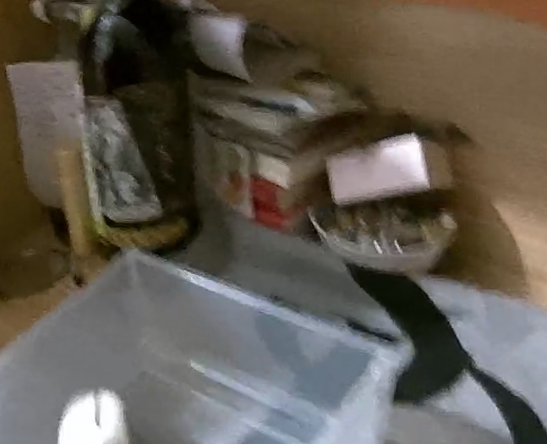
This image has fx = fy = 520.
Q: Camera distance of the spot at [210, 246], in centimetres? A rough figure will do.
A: Around 39 centimetres
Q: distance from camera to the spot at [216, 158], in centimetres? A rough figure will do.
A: Around 39 centimetres
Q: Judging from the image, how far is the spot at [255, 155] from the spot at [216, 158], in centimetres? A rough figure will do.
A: Around 4 centimetres
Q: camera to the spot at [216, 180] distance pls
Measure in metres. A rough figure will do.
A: Around 0.40 metres
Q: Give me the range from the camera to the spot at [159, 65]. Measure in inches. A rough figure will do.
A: Around 12 inches
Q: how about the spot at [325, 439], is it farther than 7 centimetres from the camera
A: Yep
